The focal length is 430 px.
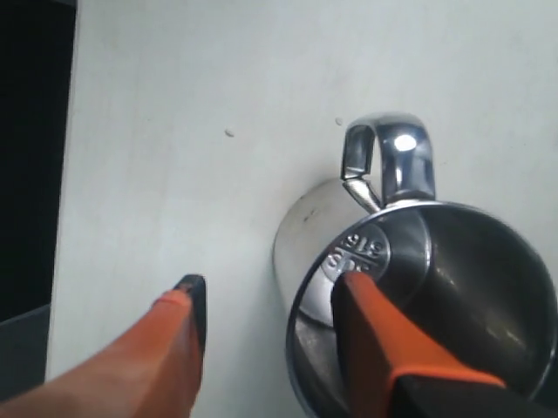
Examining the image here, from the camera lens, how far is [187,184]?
194mm

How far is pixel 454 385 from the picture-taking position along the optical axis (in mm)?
69

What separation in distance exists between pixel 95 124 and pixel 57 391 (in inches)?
5.70

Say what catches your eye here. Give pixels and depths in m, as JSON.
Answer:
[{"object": "steel mug", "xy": [418, 287], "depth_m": 0.183}]

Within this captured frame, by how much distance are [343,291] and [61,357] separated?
152 mm

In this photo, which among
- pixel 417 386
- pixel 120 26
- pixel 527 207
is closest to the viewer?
pixel 417 386

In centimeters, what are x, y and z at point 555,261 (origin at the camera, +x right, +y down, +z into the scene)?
(14.2, 3.6, 22.1)

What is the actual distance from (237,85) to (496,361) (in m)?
0.15

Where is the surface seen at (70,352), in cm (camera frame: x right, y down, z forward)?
(-9.4, 7.3, 19.7)

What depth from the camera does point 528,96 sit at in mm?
210

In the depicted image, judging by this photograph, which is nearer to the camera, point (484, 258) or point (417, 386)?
point (417, 386)

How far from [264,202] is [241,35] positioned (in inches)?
2.96

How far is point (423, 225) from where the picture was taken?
0.18m

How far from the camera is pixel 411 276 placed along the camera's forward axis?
186 millimetres

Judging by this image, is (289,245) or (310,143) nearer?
(289,245)

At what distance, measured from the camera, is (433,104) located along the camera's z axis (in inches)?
8.07

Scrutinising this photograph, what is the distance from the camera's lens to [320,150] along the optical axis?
200 mm

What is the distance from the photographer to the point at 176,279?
0.654 feet
